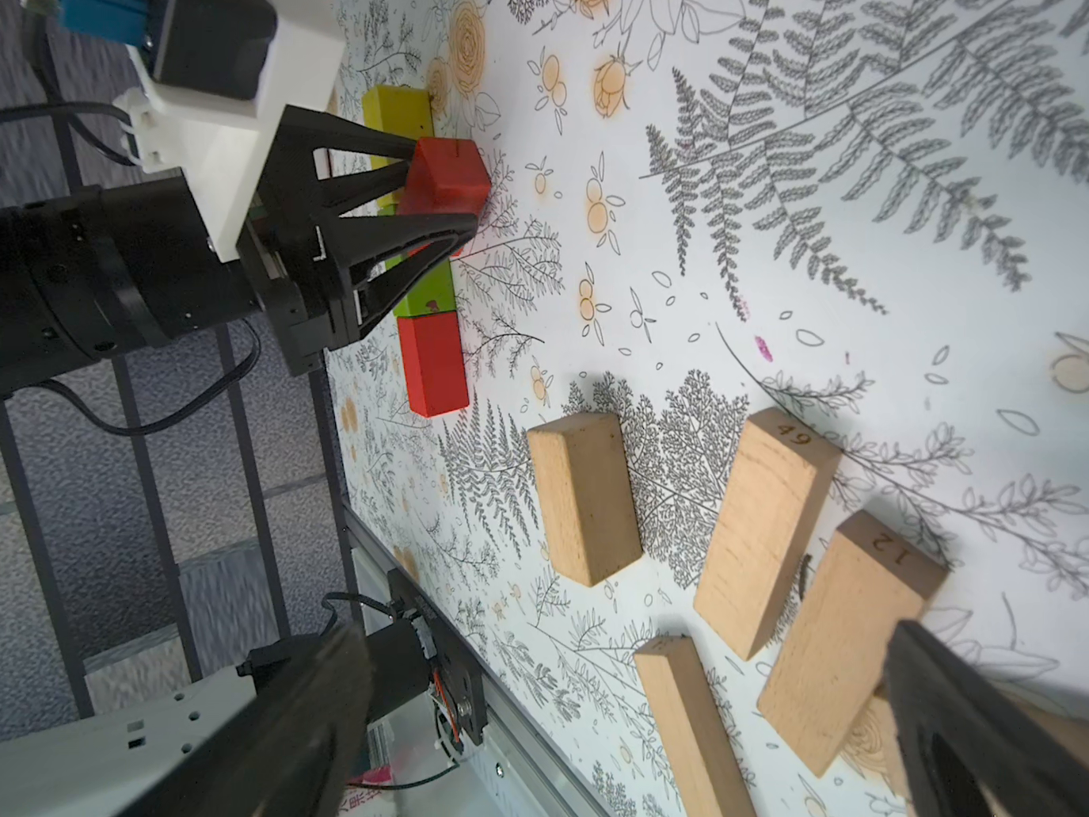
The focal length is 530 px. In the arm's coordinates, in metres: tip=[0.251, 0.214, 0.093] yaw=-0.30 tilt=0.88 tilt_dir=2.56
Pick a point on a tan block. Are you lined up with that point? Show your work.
Tan block: pixel (788, 460)
Spot straight below the gripper: (856, 490)
Gap right in the picture ~ -0.013 m
Gap up in the picture ~ 0.009 m
Picture right, in the arm's axes = (cos(yaw), sin(yaw)) = (cos(-0.30), sin(-0.30)) = (0.955, -0.296)
Picture up, in the arm's axes = (-sin(yaw), cos(yaw)) = (0.296, 0.955)
Move = gap right * picture right + gap up * picture up = -0.013 * (0.955, -0.296) + 0.009 * (0.296, 0.955) = (-0.010, 0.012) m
Goal = tip + move = (0.251, 0.214) + (-0.010, 0.012) = (0.241, 0.226) m
Length of the move = sqrt((-0.010)**2 + 0.012**2) = 0.016 m
Lined up (within 0.02 m)? 0.016 < 0.02, so yes
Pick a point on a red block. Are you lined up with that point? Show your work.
Red block: pixel (429, 335)
Spot straight below the gripper: (856, 490)
Gap right in the picture ~ -0.253 m
Gap up in the picture ~ -0.001 m
Picture right, in the arm's axes = (cos(yaw), sin(yaw)) = (cos(-0.30), sin(-0.30)) = (0.955, -0.296)
Picture up, in the arm's axes = (-sin(yaw), cos(yaw)) = (0.296, 0.955)
Move = gap right * picture right + gap up * picture up = -0.253 * (0.955, -0.296) + (-0.001) * (0.296, 0.955) = (-0.242, 0.074) m
Goal = tip + move = (0.251, 0.214) + (-0.242, 0.074) = (0.009, 0.288) m
Length of the move = sqrt((-0.242)**2 + 0.074**2) = 0.253 m
Lined up (within 0.02 m)? 0.253 >= 0.02, so no
